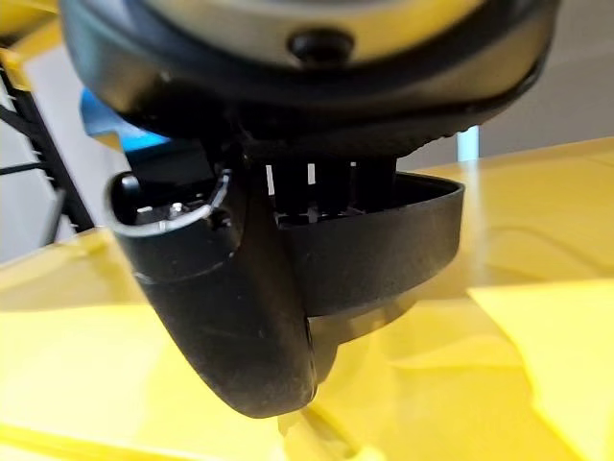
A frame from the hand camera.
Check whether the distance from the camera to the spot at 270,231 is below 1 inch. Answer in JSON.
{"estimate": false}
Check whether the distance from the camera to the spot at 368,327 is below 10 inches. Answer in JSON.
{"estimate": true}
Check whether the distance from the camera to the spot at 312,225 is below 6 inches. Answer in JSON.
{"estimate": true}
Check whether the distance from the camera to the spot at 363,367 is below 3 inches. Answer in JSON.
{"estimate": false}
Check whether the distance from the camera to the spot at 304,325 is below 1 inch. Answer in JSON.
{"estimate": false}
